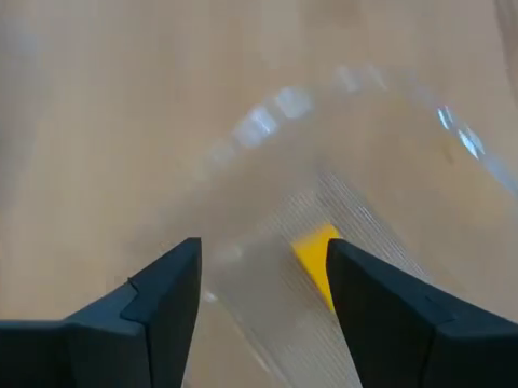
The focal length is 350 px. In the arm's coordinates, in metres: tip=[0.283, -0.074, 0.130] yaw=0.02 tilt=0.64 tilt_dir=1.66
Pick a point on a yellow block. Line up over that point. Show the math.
Yellow block: pixel (309, 247)
Where the gripper would land: (255, 281)
Error right in the image ≈ 0.037 m
Error up in the image ≈ 0.023 m
Image right, in the arm's axes = (cos(yaw), sin(yaw)) = (cos(0.02), sin(0.02)) = (1.000, 0.020)
Image up, in the arm's axes = (-sin(yaw), cos(yaw)) = (-0.020, 1.000)
Move = error right × image right + error up × image up = 0.037 × (1.000, 0.020) + 0.023 × (-0.020, 1.000) = (0.037, 0.024) m
New position = tip + move = (0.283, -0.074) + (0.037, 0.024) = (0.320, -0.050) m
Length of the move = √(0.037² + 0.024²) = 0.044 m
Already lined up (within 0.02 m)? 0.044 ≥ 0.02, so no
